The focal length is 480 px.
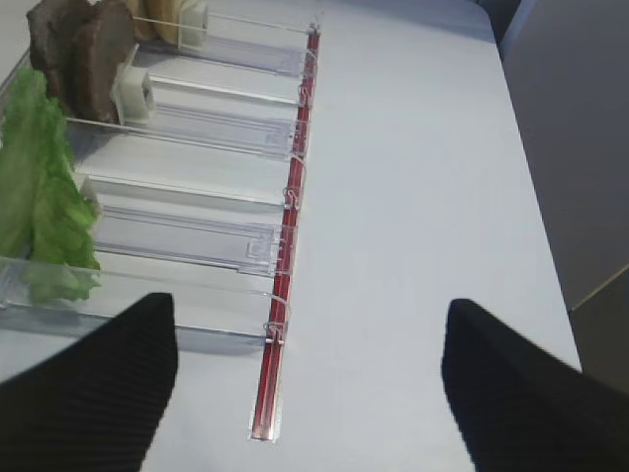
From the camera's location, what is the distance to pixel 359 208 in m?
0.369

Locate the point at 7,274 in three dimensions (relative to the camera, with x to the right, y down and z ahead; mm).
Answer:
(-184, 23, 294)

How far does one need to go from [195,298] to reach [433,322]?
157 millimetres

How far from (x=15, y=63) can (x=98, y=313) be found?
9.67 inches

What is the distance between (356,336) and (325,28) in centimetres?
33.7

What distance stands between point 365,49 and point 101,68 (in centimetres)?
26.7

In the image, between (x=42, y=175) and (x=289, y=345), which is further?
(x=289, y=345)

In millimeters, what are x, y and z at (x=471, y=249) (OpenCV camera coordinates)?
(117, 10, 362)

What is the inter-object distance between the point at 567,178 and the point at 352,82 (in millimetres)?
359

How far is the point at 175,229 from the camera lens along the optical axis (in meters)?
0.336

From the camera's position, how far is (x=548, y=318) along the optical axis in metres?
0.338

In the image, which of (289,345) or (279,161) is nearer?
(289,345)

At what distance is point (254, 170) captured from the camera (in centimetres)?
37.5

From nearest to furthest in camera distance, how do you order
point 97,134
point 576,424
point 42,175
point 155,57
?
1. point 576,424
2. point 42,175
3. point 97,134
4. point 155,57

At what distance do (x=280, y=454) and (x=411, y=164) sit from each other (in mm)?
246

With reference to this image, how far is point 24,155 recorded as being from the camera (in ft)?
0.841

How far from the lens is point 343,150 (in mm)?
401

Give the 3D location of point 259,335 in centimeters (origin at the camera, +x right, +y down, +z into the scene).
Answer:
(-3.4, 6.2, 30.1)

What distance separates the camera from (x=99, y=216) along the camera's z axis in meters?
0.332

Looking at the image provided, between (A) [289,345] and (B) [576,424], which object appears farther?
(A) [289,345]

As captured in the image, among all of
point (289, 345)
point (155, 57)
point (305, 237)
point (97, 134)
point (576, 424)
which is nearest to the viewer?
point (576, 424)

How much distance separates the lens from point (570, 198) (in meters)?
0.665

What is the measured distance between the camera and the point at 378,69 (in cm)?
47.1
